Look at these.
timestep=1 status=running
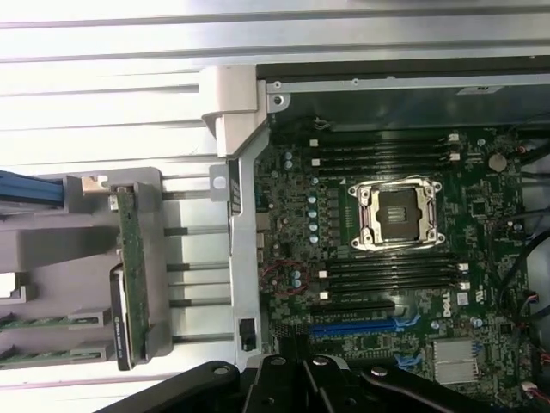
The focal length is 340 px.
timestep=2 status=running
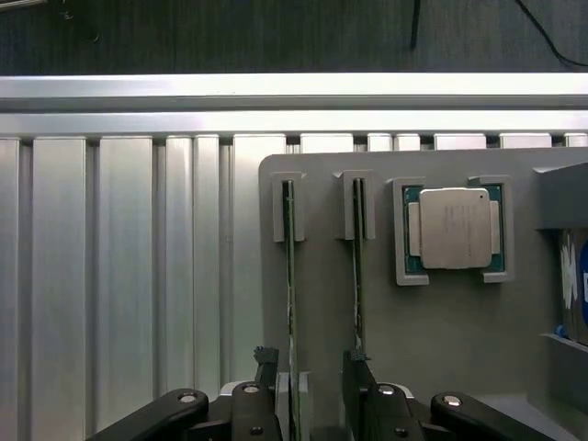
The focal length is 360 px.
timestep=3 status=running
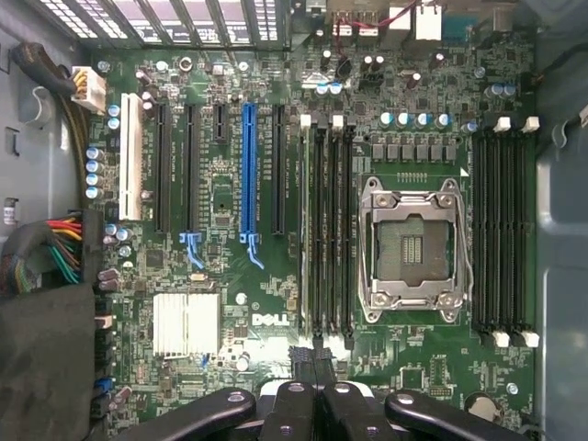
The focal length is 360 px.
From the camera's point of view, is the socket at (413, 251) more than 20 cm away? yes
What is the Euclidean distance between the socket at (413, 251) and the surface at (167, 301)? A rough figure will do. about 18 cm
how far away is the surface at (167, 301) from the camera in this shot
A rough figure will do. about 25 cm
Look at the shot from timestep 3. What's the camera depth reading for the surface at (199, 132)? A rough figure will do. about 26 cm
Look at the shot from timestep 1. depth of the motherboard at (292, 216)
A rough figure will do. about 36 cm
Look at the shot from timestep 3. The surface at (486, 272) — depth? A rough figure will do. about 26 cm
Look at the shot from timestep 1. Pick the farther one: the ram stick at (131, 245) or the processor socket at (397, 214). the processor socket
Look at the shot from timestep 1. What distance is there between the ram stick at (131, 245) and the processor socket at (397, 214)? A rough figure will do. about 27 cm
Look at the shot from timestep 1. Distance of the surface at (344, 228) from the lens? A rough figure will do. about 36 cm
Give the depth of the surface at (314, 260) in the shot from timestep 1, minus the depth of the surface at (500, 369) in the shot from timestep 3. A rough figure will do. 10 cm
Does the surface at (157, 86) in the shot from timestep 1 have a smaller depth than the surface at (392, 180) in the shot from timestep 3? no
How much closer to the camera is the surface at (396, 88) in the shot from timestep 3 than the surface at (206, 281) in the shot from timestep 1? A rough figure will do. 12 cm
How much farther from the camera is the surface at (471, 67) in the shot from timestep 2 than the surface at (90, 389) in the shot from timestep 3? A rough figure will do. 85 cm
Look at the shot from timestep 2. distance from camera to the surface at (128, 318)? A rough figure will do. about 21 cm
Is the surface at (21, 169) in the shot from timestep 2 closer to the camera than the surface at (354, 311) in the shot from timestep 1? yes
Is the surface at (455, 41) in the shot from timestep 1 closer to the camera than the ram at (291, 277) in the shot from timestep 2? no
